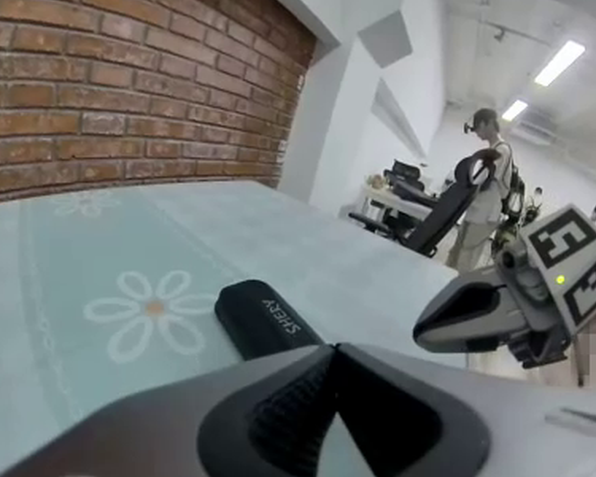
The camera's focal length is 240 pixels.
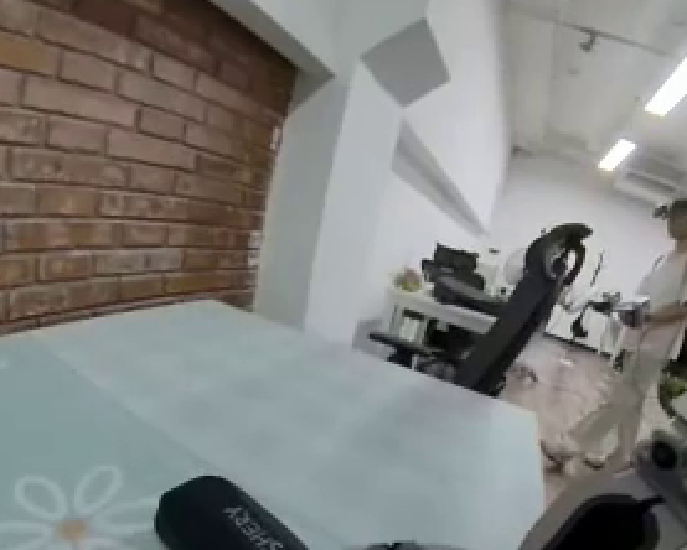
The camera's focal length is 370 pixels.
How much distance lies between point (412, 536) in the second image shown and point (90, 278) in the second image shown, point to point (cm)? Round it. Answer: 74
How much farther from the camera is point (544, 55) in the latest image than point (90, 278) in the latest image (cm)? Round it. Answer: 253
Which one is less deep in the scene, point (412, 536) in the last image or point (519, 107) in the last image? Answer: point (412, 536) in the last image
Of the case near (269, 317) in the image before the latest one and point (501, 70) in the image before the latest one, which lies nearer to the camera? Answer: case near (269, 317) in the image before the latest one
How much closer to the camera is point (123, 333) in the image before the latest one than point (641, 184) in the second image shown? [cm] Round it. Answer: 412
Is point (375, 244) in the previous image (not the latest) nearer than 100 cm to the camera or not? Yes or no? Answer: yes
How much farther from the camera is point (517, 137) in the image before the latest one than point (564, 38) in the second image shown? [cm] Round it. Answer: 65
